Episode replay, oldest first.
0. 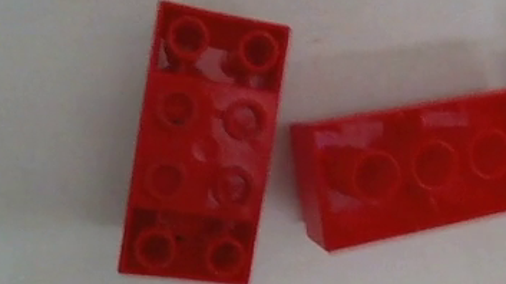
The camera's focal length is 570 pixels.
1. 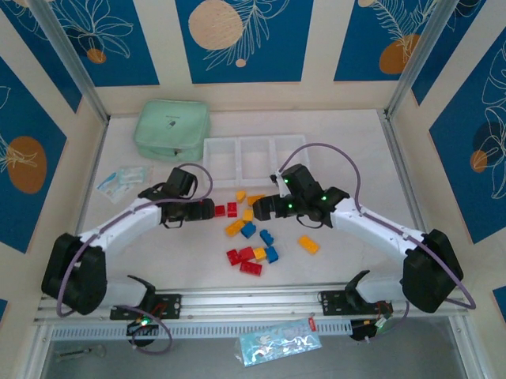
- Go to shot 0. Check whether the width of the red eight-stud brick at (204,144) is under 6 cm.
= Yes.
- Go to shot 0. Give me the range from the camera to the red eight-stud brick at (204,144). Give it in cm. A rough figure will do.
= 13
